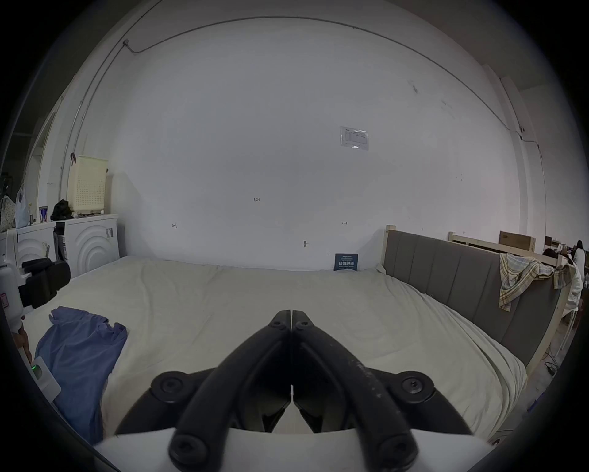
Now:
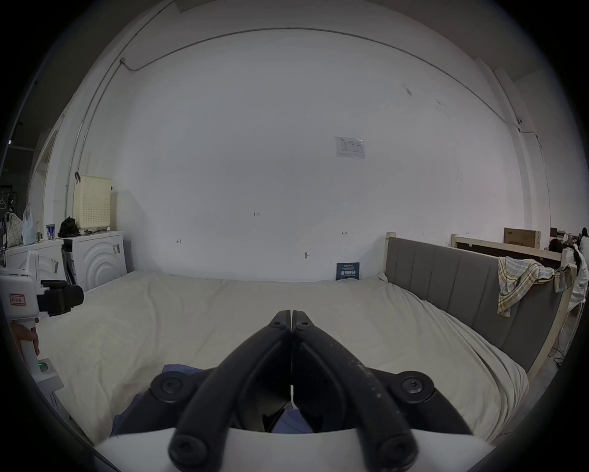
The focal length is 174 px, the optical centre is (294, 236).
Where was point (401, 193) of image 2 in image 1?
[402, 187]
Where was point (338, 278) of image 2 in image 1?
[336, 269]
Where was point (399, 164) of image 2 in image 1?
[402, 159]
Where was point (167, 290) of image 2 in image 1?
[161, 276]
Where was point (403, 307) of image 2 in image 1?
[403, 299]
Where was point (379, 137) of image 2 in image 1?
[383, 130]
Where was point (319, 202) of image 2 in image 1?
[320, 190]
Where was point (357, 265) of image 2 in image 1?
[356, 256]
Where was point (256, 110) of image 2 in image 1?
[261, 95]
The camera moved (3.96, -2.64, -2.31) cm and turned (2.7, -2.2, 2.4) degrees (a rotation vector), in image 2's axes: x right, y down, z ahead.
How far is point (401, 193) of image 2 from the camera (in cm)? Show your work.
Match in image 1: (402, 187)
Lens distortion: too large to triangulate
Depth ≈ 118.1 cm
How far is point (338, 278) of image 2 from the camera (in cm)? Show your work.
Match in image 1: (336, 269)
Lens distortion: small
With the camera's turn undone = (336, 269) rotated by (-2.7, 2.2, -2.4) degrees = (345, 276)
Shift in x = 345 - 338 = 7 px, too small to triangulate
Depth ≈ 121.4 cm
